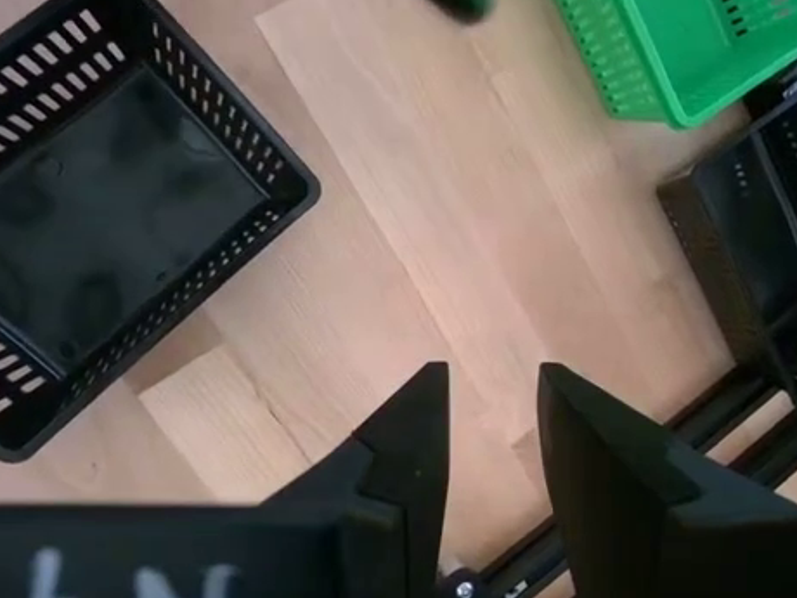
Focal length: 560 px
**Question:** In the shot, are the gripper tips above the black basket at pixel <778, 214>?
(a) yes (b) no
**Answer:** (b)

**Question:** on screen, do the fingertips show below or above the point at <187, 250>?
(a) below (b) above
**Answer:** (a)

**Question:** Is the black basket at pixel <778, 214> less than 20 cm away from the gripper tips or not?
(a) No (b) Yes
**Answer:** (a)

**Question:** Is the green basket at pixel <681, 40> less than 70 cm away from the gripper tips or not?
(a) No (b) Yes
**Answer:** (b)

